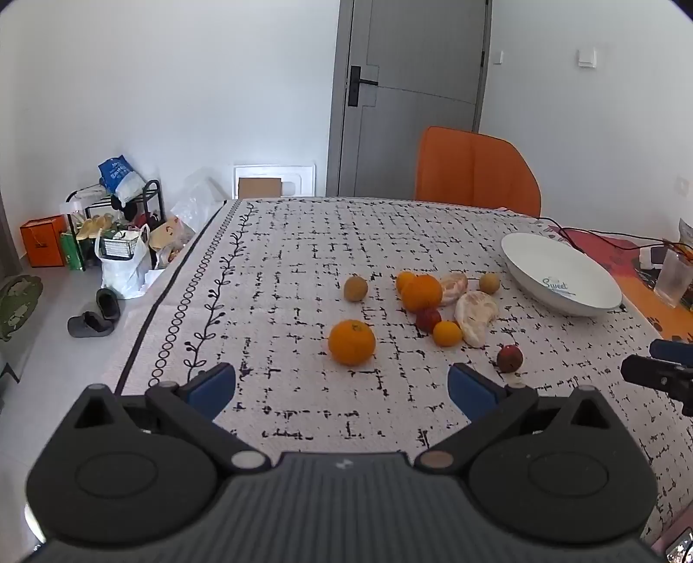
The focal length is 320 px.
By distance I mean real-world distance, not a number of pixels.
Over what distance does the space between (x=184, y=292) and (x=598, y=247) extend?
0.841 metres

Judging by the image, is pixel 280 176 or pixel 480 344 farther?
pixel 280 176

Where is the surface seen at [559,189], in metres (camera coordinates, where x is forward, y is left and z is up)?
(1.084, -0.905, 0.420)

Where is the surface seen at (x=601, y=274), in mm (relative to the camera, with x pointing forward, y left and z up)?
(384, -403, 23)

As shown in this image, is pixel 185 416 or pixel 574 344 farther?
pixel 574 344

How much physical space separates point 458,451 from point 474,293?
300 millimetres

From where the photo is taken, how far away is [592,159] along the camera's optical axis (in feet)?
2.853

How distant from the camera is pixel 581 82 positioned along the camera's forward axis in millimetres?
805

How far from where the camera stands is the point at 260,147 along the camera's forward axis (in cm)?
161.9

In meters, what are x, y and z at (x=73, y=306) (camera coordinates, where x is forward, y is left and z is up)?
(1.325, 1.505, -0.098)

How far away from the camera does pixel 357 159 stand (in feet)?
5.613

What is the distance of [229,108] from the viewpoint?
1.472 m

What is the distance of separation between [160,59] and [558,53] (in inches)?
78.45

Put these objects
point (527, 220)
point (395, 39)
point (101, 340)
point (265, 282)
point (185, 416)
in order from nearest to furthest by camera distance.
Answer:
point (185, 416) < point (265, 282) < point (527, 220) < point (101, 340) < point (395, 39)

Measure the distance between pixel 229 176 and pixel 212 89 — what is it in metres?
0.525

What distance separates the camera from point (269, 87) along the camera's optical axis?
143.7 centimetres

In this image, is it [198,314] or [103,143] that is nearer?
[198,314]

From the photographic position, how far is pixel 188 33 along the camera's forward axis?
1169 millimetres

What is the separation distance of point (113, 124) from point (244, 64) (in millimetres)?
869

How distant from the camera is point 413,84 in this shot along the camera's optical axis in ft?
4.913

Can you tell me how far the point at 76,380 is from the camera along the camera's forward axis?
98.4 centimetres

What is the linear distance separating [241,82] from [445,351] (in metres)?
1.729

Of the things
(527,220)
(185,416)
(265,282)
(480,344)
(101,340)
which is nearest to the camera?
(185,416)
